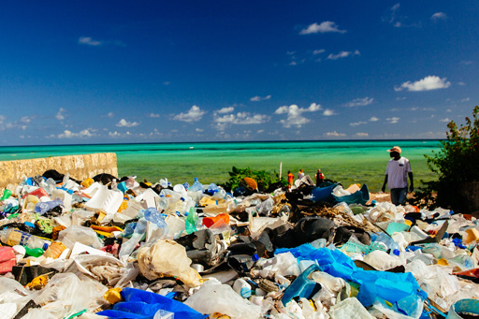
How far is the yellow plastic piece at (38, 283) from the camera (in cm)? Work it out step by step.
Opposite edges: (27, 288), (47, 275)
True size ≈ 17.0 cm
Size in pixels = √((47 − 27)² + (288 − 275)²) = 24 px
Focal length ≈ 380 px
Depth = focal length × true size / size in pixels = 380 × 17.0 / 24 = 269.2 cm
